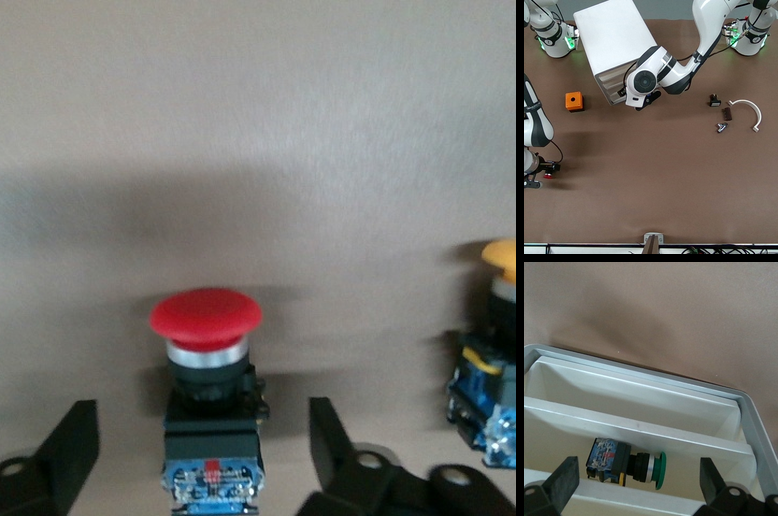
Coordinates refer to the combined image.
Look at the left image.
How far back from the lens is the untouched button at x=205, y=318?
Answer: Approx. 14.0 cm
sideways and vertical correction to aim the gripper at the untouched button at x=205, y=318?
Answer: Right: 0.2 cm; up: 4.2 cm
